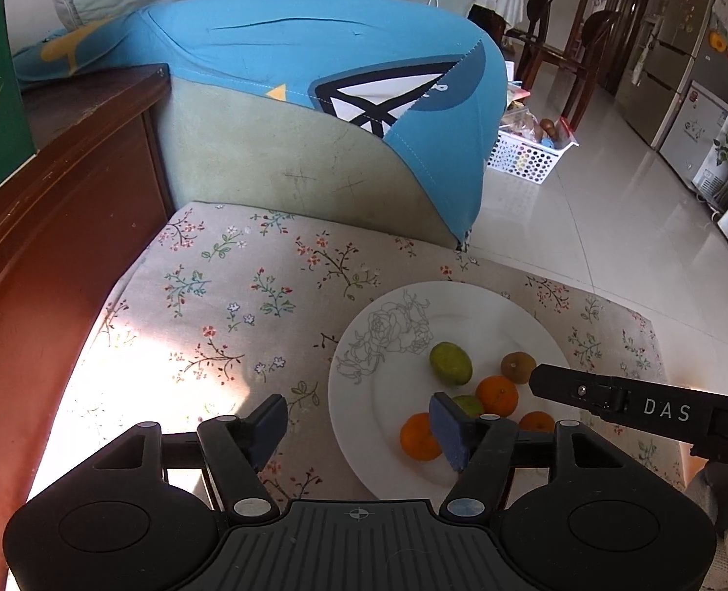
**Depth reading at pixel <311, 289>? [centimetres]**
Roughly 31.2 cm.

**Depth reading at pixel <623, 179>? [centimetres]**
Roughly 144.5 cm.

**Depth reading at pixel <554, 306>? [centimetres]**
Roughly 33.7 cm.

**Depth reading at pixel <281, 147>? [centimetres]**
Roughly 30.6 cm.

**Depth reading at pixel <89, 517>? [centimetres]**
Roughly 4.5 cm.

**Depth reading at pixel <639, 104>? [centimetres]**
Roughly 210.5 cm.

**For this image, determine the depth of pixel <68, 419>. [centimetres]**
Roughly 20.8 cm.

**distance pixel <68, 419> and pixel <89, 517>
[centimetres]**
Roughly 25.3 cm.

